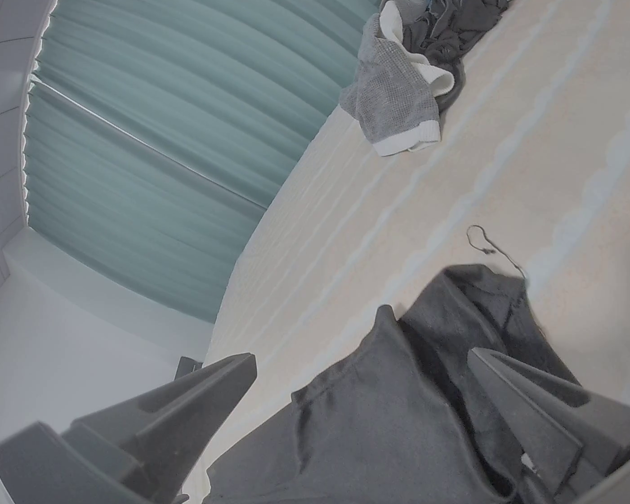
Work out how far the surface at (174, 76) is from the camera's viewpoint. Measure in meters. 1.142
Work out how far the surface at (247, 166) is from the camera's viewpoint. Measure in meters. 1.548
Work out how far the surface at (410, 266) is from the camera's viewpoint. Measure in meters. 0.175
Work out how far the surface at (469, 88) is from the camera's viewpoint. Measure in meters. 0.187
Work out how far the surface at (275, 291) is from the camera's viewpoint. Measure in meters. 0.474
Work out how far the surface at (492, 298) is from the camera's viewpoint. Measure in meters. 0.097
